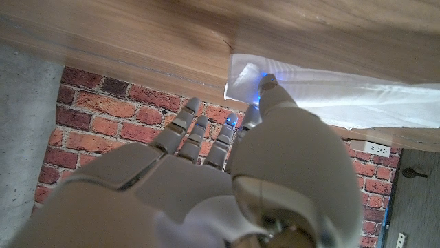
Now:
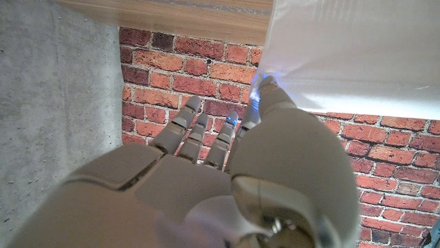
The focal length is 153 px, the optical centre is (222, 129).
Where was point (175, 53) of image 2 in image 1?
[128, 100]
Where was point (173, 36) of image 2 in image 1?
[128, 84]
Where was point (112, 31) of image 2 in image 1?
[54, 67]
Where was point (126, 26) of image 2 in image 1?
[73, 66]
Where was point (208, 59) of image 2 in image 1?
[164, 110]
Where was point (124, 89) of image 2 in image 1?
[54, 132]
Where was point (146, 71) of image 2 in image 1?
[89, 115]
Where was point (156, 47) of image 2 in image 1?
[106, 91]
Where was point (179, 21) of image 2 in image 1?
[132, 74]
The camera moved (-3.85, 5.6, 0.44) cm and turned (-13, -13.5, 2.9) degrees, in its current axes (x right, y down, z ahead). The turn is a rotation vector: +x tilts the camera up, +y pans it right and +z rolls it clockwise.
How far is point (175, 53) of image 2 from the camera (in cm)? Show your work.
Match in image 1: (128, 100)
Lens distortion: small, but non-square pixels can throw off triangulation
Depth by eye ≈ 61.4 cm
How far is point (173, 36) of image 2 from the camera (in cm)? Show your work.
Match in image 1: (128, 84)
Lens distortion: small, but non-square pixels can throw off triangulation
Depth by eye ≈ 60.1 cm
